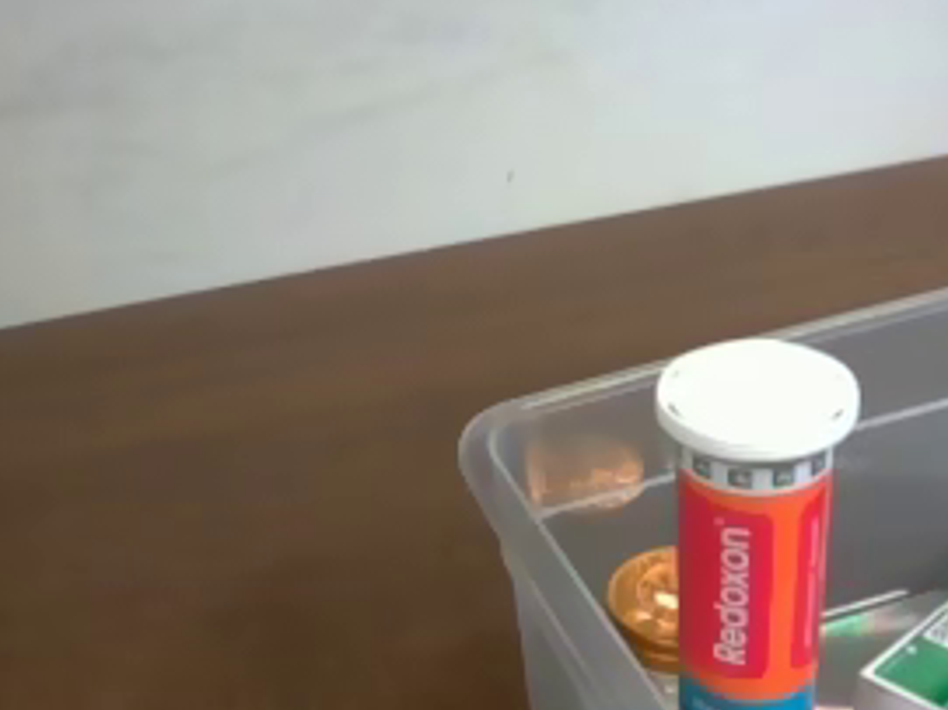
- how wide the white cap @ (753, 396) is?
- 3.4cm, roughly.
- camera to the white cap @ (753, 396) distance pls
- Roughly 20.6cm from the viewpoint.
